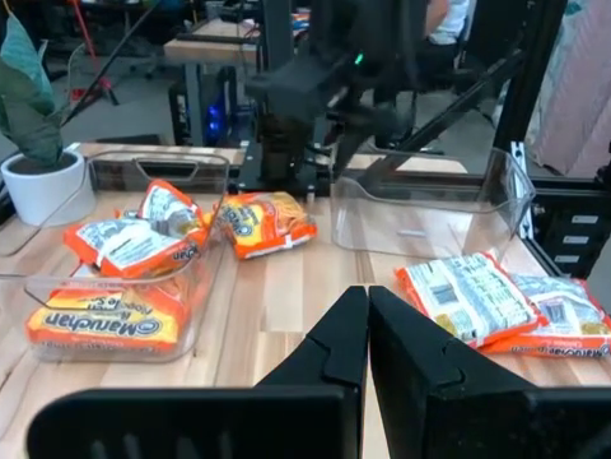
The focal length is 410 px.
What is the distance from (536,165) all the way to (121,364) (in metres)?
3.317

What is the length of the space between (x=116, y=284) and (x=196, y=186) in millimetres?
296

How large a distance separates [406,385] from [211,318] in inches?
15.52

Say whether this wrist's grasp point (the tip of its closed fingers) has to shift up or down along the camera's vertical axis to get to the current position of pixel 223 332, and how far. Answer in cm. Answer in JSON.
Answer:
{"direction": "down", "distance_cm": 8.5}

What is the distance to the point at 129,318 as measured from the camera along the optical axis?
386mm

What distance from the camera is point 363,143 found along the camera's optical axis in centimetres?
40.7

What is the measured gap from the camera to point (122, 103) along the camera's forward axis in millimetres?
3385

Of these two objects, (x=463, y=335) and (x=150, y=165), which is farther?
(x=150, y=165)

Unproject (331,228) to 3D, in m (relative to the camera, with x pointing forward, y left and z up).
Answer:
(0.598, -0.038, 0.001)

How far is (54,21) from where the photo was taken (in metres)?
3.543

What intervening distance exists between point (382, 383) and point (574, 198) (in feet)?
2.458

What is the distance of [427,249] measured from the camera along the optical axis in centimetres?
54.0

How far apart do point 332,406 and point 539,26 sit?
671 millimetres

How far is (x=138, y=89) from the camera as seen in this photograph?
3773 millimetres

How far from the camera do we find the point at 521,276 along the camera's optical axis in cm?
46.4

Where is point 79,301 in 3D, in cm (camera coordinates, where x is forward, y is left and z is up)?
(39.0, 20.8, -6.7)

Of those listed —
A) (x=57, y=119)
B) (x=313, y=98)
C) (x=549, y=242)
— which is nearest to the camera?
(x=313, y=98)

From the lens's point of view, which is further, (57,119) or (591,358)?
(57,119)

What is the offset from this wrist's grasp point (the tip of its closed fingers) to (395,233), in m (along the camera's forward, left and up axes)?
(0.430, -0.102, 0.014)

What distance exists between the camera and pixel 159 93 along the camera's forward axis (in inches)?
145.09

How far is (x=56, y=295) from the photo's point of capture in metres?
0.390

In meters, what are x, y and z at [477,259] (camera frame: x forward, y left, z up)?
(0.469, -0.201, -0.035)

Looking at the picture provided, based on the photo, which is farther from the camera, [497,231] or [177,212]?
[497,231]

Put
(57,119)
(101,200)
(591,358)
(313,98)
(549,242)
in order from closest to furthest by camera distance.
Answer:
(313,98), (591,358), (57,119), (101,200), (549,242)

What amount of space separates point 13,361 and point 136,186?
0.352m

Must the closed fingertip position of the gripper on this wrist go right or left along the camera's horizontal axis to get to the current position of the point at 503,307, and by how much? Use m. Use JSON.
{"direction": "right", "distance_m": 0.180}

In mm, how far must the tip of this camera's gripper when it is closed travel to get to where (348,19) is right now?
311
